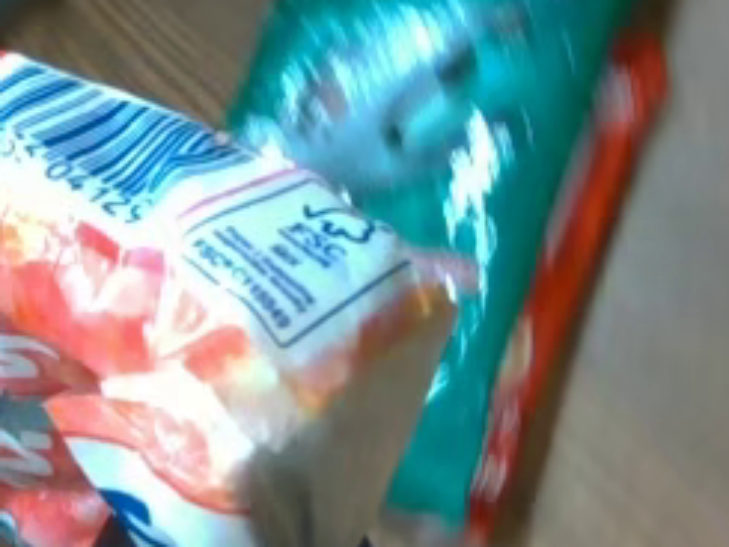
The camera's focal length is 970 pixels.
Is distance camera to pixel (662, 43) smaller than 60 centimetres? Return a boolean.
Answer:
True
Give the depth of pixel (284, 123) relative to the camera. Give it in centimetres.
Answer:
32.2 centimetres
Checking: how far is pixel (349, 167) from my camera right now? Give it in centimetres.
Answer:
30.0 centimetres
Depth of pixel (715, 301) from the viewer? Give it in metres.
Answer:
0.268 metres
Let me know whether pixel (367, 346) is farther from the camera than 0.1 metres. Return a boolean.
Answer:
False
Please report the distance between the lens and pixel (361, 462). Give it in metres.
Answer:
0.077 metres
